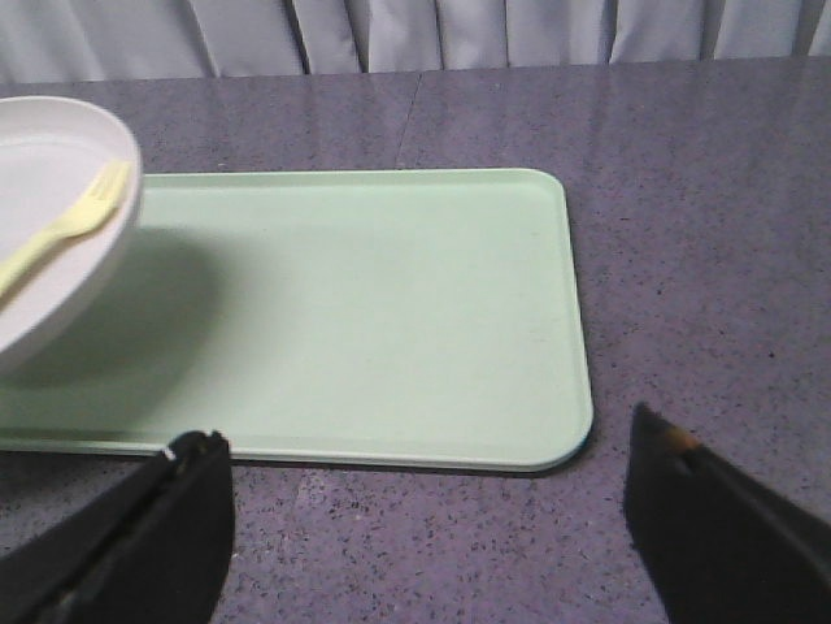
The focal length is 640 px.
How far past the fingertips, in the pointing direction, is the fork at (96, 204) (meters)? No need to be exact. That'd be 0.25 meters.
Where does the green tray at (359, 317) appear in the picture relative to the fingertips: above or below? The green tray at (359, 317) appears above the fingertips in the picture.
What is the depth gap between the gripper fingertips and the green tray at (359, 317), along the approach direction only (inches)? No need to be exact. 10 inches along the approach axis.
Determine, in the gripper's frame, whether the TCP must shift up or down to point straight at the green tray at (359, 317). Go down.
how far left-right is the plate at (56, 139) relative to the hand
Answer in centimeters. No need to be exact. It's 22 centimeters to the left.
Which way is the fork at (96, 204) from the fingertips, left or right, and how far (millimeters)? That's 177 millimeters to the left.
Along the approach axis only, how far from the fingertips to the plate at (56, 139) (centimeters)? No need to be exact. Around 31 centimeters forward.
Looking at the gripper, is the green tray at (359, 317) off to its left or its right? Confirmed: left.
